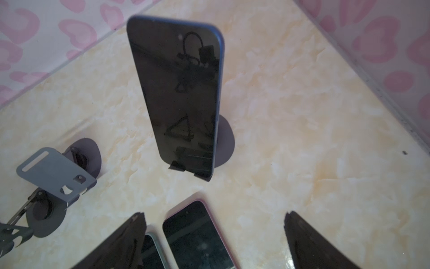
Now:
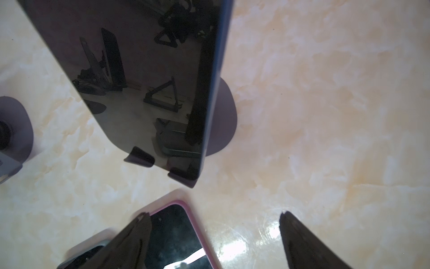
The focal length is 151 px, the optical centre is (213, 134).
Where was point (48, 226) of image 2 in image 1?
[108, 226]
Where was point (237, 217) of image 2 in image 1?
[240, 209]
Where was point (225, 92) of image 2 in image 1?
[225, 124]
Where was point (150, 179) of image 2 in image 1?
[178, 186]
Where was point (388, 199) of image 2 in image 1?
[343, 188]
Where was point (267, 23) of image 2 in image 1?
[248, 82]
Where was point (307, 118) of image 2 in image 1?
[280, 137]
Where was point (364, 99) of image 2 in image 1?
[315, 123]
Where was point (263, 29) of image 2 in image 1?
[247, 85]
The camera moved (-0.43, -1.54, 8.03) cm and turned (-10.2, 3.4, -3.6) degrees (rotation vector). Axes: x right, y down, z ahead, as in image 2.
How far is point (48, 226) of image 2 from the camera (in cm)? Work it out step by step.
Match in image 1: (108, 226)
Lens distortion: small, but non-square pixels can throw off triangulation
Depth ≈ 17.0 cm
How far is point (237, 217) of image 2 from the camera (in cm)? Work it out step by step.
Match in image 1: (240, 209)
Lens distortion: small, but non-square pixels can throw off triangulation
Depth ≈ 14.9 cm
